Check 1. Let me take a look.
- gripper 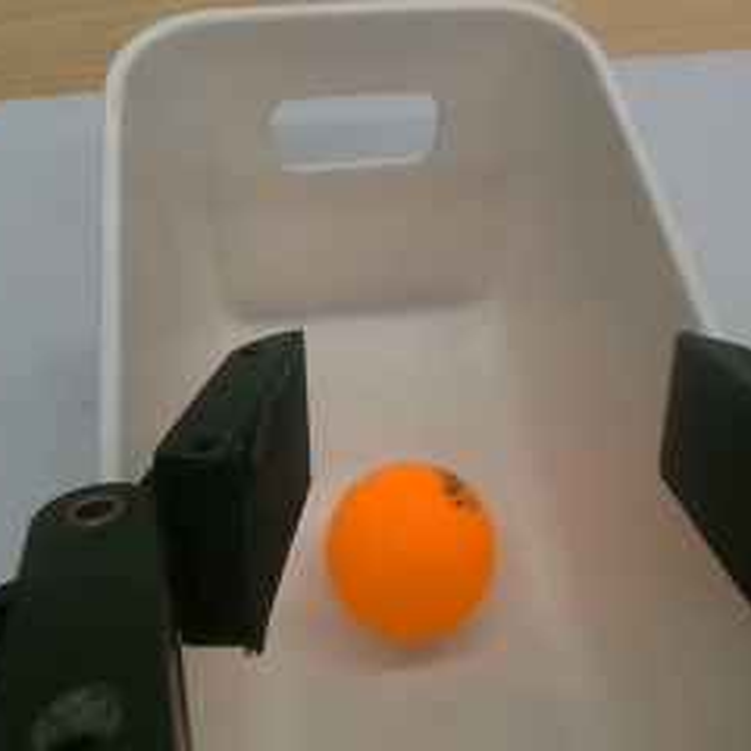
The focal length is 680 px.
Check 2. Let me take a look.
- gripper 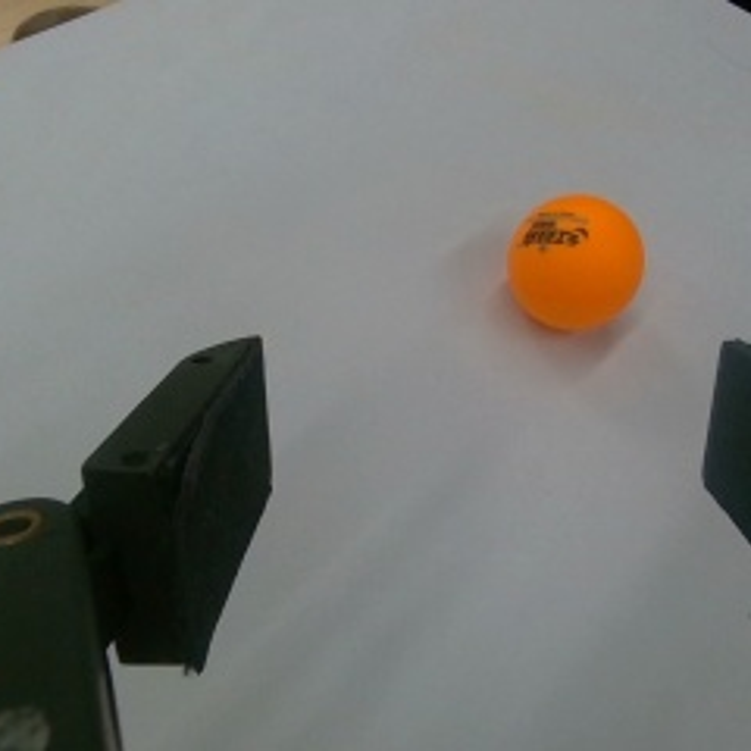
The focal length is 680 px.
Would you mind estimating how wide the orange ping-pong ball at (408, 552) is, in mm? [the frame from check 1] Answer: I'd put it at 41 millimetres.
